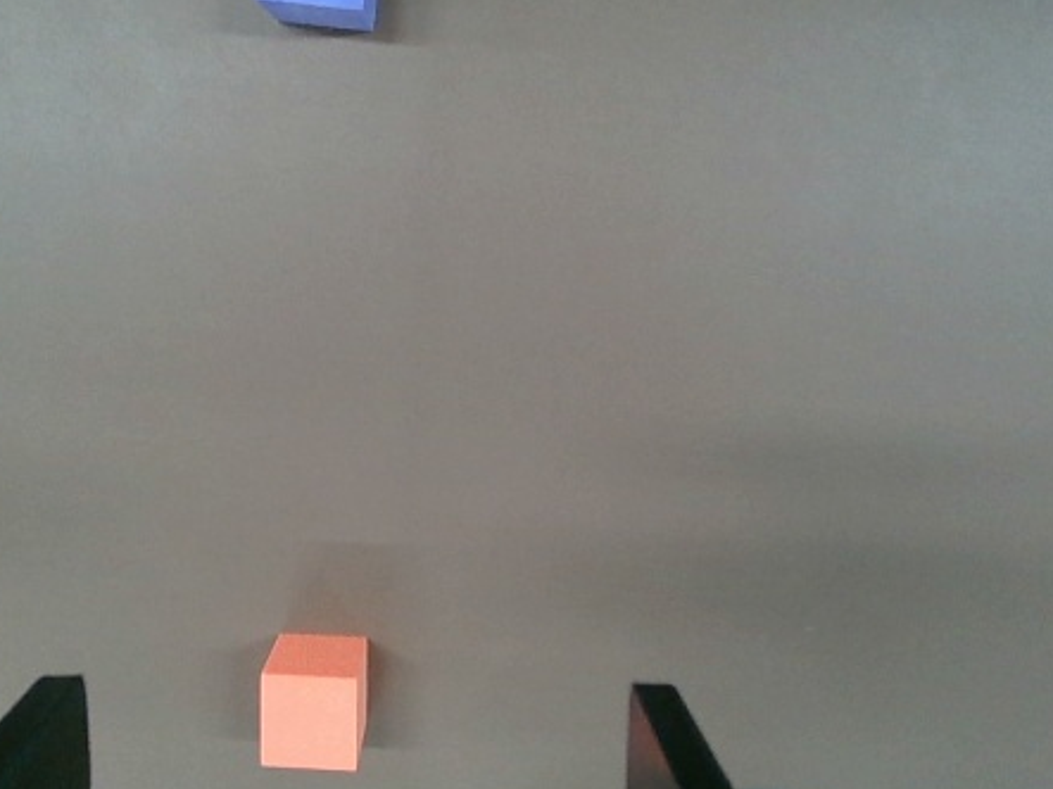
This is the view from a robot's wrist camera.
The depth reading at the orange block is 57.1 centimetres.
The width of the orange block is 6.4 centimetres.
